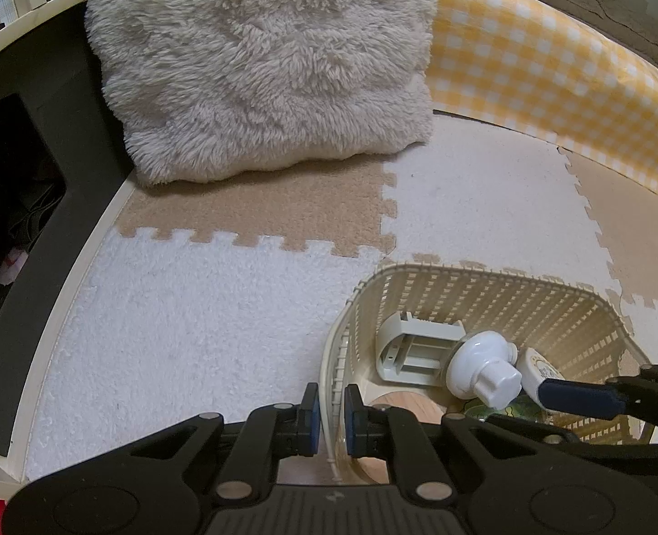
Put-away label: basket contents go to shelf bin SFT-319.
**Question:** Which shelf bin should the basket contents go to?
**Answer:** They should go to shelf bin SFT-319.

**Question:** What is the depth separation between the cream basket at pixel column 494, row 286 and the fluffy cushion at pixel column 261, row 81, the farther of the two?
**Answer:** 0.077 metres

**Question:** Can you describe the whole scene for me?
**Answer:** A black gripper reaches in from the bottom of the view, over a plastic basket holding a few small items, including white plastic pieces. The floor is covered with soft interlocking mats in white and tan. A shaggy pale cushion sits at the back, with yellow and white checked material to its right.

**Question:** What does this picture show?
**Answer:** It shows a robot gripper over a basket of small household items on a soft matted floor, with a fluffy cushion behind.

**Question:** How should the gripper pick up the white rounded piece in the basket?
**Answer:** Come down from above and grip it gently by its sides, keeping clear of the basket's rim and the items next to it.

